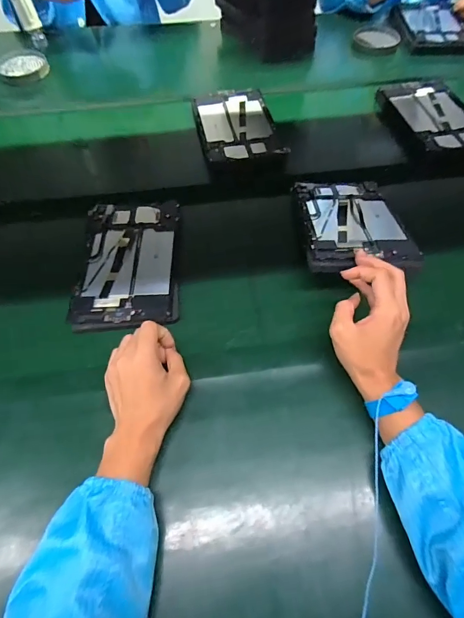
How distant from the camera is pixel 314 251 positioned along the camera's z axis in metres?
0.52

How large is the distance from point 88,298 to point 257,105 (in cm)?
54.8

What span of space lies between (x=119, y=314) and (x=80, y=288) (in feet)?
0.27

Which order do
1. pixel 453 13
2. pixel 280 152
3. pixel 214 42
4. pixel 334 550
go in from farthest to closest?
pixel 214 42
pixel 453 13
pixel 280 152
pixel 334 550

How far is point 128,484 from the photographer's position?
1.239 ft

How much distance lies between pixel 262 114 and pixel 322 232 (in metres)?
0.38

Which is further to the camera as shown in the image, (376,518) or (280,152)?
(280,152)

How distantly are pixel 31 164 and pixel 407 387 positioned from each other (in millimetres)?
947

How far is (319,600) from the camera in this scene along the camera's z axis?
370mm

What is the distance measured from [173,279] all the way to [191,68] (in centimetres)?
97.8

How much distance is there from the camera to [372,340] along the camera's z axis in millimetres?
426

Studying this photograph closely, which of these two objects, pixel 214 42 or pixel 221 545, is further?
pixel 214 42

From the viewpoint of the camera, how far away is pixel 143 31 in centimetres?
114.1

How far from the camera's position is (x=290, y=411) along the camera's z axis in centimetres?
46.0

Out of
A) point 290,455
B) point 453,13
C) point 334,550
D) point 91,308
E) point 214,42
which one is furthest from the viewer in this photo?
point 214,42

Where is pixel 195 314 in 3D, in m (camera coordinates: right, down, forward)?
(-0.054, 0.008, 0.551)

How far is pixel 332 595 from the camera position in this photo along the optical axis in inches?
14.63

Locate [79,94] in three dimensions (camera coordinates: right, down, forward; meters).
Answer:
(-0.473, -0.663, 1.167)

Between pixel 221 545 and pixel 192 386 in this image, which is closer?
pixel 221 545

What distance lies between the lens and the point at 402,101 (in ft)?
2.60

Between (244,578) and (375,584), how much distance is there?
0.455ft

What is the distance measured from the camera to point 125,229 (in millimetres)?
613

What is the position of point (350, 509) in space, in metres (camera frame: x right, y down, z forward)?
(0.131, 0.223, 0.412)
